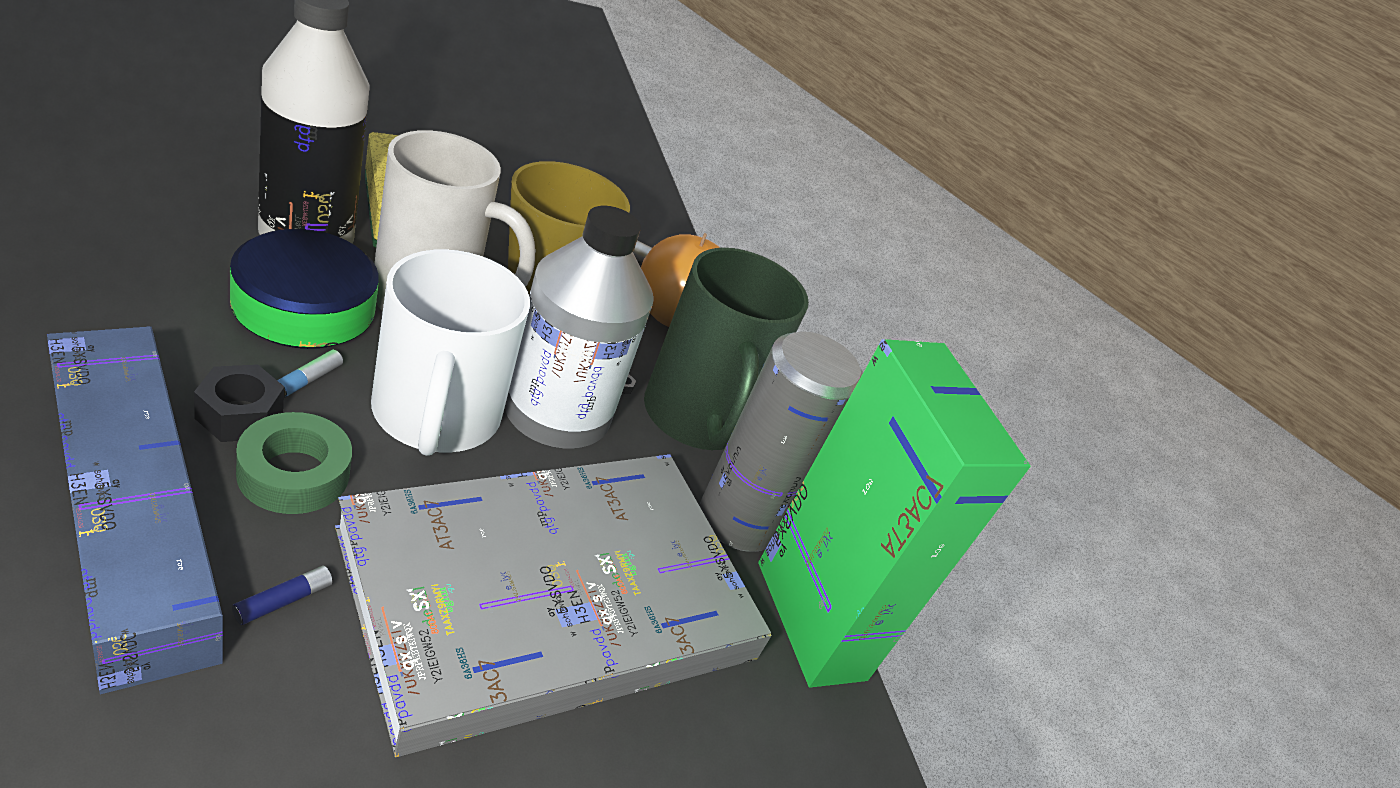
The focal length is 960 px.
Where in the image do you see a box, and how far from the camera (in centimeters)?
[133,511], 42.3 centimeters

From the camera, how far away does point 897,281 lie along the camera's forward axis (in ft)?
7.683

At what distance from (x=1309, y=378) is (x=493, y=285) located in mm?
2387

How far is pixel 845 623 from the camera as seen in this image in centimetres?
48.3

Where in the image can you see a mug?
(445, 353)

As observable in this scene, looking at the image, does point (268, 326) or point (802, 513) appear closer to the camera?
point (802, 513)

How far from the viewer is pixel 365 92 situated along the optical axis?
60.1 cm

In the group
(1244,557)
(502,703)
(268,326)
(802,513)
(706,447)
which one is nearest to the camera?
(502,703)

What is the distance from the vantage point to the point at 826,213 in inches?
98.35

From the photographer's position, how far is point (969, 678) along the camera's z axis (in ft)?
4.798

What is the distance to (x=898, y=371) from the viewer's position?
44.9cm

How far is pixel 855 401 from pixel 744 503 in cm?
10.2

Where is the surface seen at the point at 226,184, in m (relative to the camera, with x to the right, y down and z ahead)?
(-0.337, -0.149, 0.681)

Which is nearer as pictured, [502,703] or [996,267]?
[502,703]

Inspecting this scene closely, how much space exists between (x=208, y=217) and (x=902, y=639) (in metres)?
1.165

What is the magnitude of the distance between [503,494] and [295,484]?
104mm

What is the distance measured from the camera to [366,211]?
27.93 inches

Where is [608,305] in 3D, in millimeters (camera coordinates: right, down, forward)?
(-51, -49, 529)

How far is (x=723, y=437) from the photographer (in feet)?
1.895
